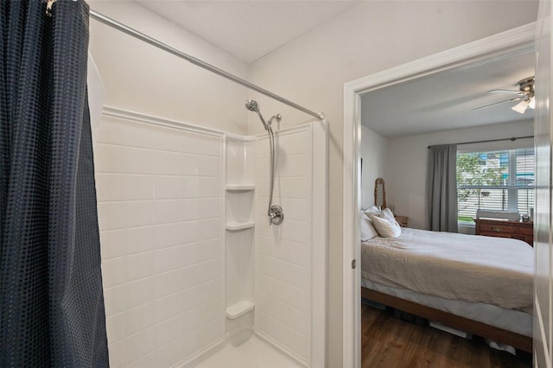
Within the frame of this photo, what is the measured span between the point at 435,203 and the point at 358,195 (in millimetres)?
4221

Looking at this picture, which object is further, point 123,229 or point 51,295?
point 123,229

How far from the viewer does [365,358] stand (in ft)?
6.42

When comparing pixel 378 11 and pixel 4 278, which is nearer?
pixel 4 278

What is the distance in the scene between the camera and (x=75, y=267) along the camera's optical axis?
0.59 meters

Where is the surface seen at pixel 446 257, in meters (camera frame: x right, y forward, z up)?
(1.65, 2.29, -0.72)

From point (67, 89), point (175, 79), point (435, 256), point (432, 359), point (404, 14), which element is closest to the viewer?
point (67, 89)

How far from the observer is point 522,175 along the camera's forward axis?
4.07 metres

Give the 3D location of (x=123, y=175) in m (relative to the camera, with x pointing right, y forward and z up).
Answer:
(-0.81, 1.25, 0.04)

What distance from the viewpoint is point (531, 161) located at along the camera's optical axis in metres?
4.04

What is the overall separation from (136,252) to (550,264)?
1.57 metres

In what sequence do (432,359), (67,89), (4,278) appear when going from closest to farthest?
1. (4,278)
2. (67,89)
3. (432,359)

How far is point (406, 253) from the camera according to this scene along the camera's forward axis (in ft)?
8.02

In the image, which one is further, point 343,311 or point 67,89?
point 343,311

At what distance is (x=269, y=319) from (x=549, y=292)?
157cm

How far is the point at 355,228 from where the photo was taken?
53.0 inches

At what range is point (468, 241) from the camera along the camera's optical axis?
117 inches

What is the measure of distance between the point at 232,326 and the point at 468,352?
203 centimetres

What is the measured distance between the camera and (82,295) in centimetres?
61

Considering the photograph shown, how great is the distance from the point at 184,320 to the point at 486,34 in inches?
83.3

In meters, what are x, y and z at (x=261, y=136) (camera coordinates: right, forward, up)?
(-0.11, 1.76, 0.35)

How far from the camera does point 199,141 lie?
61.2 inches

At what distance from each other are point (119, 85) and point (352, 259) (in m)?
1.60
